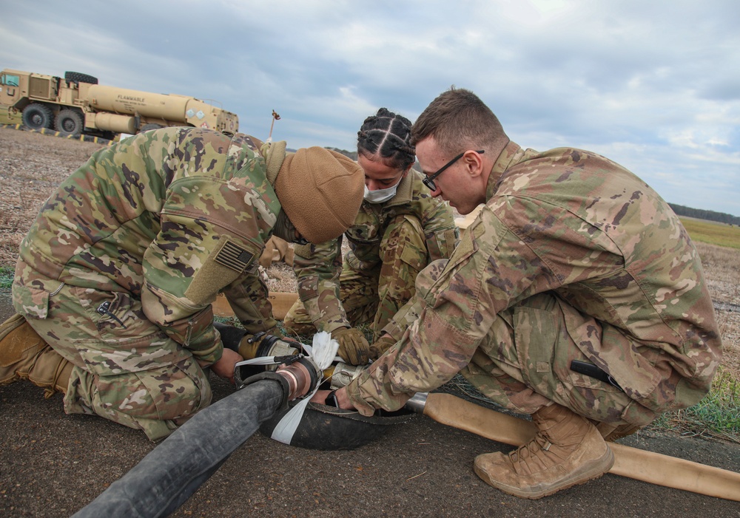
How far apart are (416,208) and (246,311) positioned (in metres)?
1.33

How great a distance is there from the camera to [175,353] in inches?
90.5

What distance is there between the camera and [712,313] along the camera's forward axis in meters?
1.88

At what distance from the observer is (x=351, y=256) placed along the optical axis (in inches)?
157

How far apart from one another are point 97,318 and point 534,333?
1851 mm

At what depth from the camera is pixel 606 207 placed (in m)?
1.81

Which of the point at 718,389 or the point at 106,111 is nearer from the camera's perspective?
the point at 718,389

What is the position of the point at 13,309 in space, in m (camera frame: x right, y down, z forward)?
(-2.39, 0.34, 3.36)

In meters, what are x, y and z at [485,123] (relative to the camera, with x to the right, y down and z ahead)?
(0.52, -0.61, 2.24)

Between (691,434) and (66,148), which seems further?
(66,148)

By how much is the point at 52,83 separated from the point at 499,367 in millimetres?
25842

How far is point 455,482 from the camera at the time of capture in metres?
2.10

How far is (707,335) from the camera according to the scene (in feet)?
6.25

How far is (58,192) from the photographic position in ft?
7.09

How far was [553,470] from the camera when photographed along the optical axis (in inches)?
81.2

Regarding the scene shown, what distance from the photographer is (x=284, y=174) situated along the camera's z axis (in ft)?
7.04

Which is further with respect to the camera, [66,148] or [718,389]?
[66,148]

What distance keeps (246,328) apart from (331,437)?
1.03m

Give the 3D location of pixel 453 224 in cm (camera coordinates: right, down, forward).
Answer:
(59, -24, 352)

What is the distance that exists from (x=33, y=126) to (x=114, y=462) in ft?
83.5

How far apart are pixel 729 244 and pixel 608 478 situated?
81.2ft

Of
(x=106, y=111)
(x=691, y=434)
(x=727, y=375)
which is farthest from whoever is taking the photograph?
(x=106, y=111)

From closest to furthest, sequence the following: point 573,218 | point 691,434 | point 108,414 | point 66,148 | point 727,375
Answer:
1. point 573,218
2. point 108,414
3. point 691,434
4. point 727,375
5. point 66,148
